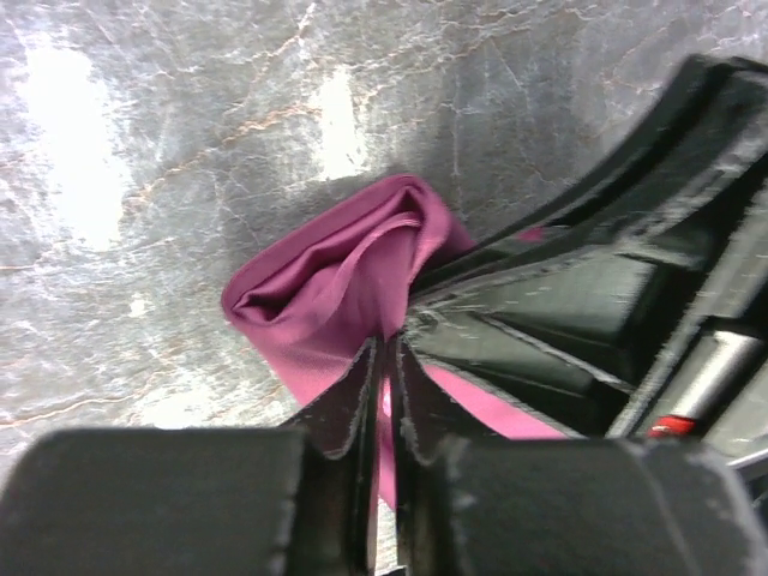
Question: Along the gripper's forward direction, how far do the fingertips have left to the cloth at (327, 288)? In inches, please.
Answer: 0.4 inches.

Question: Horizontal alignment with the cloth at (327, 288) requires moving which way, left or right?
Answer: Left.

